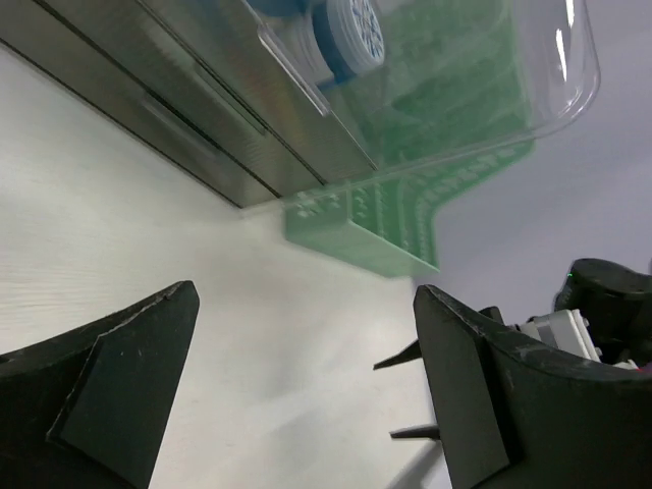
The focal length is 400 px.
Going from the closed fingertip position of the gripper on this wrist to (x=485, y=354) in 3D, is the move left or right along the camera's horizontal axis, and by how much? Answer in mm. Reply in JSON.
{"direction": "right", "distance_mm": 42}

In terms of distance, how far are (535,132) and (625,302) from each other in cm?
16.1

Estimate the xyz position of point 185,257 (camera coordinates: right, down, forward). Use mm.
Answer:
(-117, 8, 352)

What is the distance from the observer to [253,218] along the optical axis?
0.441m

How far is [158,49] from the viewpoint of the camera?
0.809 feet

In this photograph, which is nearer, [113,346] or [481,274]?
[113,346]

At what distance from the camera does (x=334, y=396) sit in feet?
1.662

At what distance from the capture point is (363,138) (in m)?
0.326

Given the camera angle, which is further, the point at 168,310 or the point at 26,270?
the point at 26,270

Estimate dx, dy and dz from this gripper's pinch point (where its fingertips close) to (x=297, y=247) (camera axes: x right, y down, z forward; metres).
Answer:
(-0.020, -0.018, 0.354)

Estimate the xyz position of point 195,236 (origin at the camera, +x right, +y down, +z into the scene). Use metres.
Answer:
(-0.113, -0.011, 0.366)

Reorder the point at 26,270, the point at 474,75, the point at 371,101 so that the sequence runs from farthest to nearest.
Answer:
the point at 371,101 → the point at 474,75 → the point at 26,270

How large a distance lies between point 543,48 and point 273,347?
1.169 feet

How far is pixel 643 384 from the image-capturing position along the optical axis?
4.6 cm

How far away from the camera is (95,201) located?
293mm

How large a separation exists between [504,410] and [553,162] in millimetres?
841

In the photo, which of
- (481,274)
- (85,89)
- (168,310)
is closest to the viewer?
(168,310)

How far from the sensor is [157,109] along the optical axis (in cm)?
29.6

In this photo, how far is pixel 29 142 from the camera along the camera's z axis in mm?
261

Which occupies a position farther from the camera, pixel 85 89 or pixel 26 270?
pixel 85 89

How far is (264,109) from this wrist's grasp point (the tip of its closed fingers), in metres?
0.180

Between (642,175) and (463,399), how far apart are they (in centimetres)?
82.6

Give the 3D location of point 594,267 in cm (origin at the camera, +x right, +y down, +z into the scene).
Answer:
(23.8, 1.6, 34.1)

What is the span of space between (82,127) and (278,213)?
0.762 ft

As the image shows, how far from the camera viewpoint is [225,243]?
1.305 ft

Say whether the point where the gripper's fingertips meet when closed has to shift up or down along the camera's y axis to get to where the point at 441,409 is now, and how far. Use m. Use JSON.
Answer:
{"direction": "down", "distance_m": 0.031}

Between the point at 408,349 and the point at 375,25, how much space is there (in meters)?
0.282
